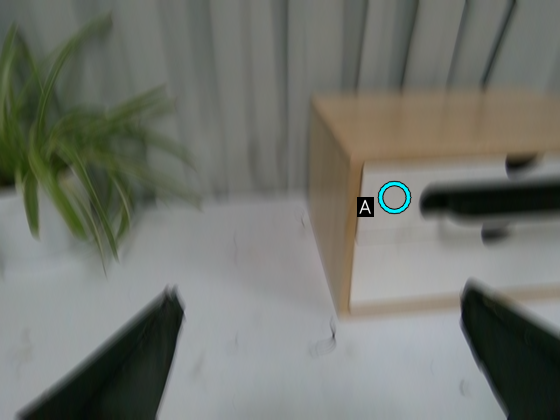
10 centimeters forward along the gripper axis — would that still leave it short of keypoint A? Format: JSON {"result": true}
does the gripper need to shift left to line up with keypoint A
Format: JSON {"result": false}
